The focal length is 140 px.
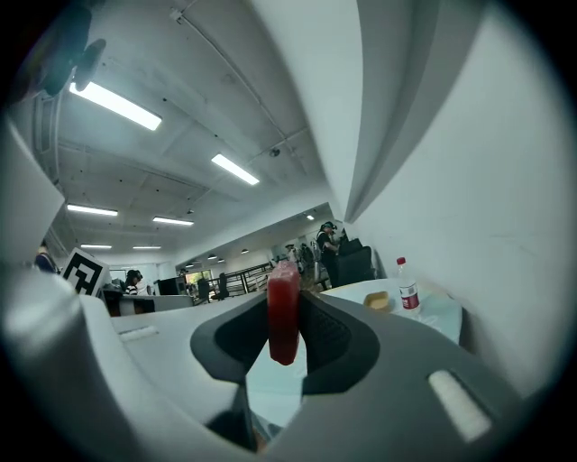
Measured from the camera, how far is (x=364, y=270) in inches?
53.57

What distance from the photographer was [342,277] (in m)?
1.503

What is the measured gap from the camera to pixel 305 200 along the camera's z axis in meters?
2.987
